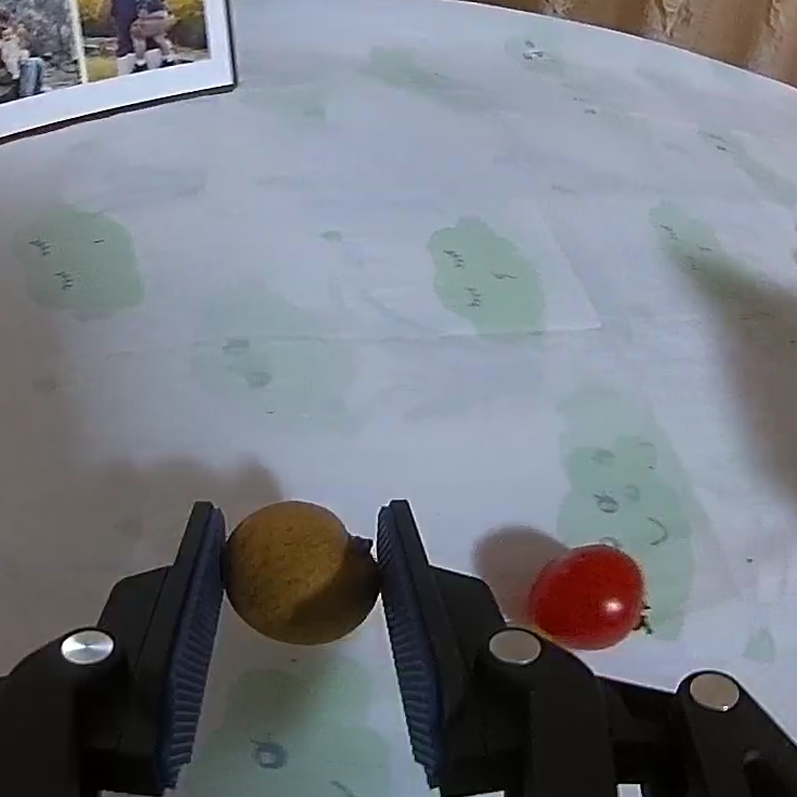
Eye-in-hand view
A person stands in front of the camera, facing it. Which of their hands, left or right, is farther from the red fruit located at (587, 596)? Answer in JSON.
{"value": "right"}

Where should a robot be, right or left of the red fruit located at (587, 596), to push it away from the side edge of the picture it's nearest? Answer in JSON.
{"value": "right"}

